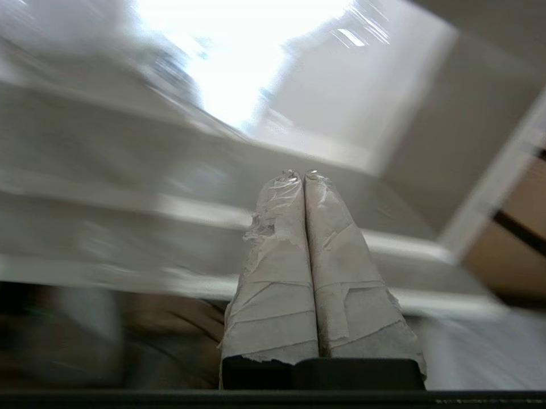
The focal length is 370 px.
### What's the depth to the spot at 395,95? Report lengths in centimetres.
37.8 centimetres

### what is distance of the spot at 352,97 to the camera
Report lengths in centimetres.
37.4 centimetres

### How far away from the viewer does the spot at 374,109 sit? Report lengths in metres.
0.384 metres

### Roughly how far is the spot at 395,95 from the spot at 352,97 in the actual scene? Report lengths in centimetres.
4.6 centimetres

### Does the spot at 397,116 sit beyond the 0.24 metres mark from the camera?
yep

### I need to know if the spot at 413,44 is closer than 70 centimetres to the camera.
yep

